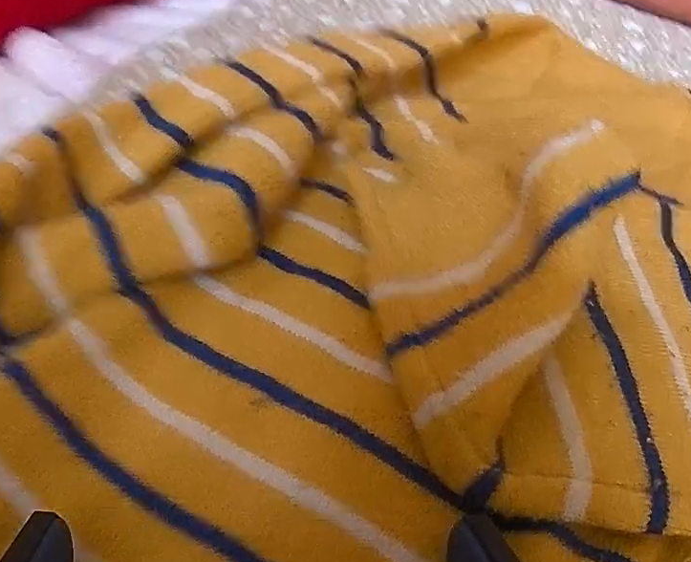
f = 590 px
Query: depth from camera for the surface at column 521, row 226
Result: I'd say 16.1 cm.
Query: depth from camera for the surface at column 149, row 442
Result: I'd say 12.7 cm.
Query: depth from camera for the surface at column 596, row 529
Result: I'd say 11.5 cm.
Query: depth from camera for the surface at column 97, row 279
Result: I'd say 15.1 cm.
